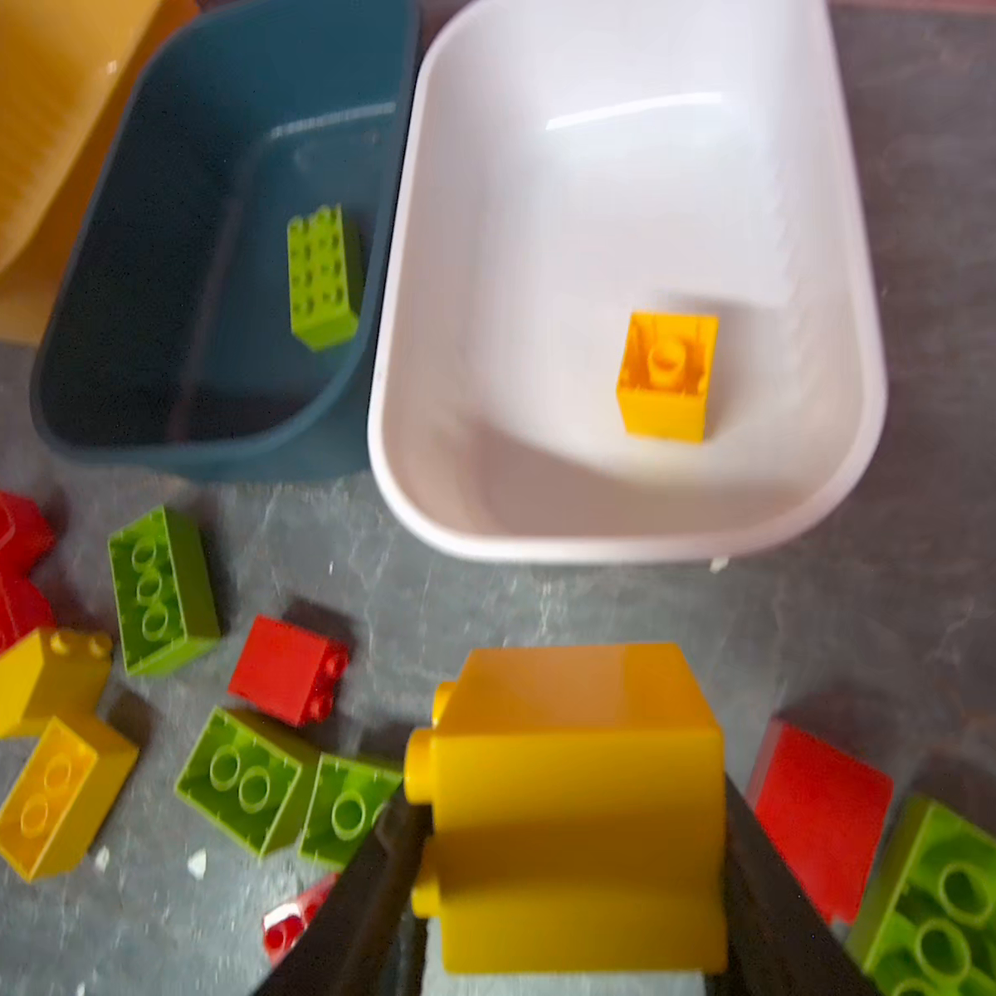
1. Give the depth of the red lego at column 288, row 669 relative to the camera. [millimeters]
231
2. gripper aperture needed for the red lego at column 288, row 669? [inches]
1.6
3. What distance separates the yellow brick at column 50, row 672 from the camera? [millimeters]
244
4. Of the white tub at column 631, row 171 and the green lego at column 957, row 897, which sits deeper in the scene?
white tub
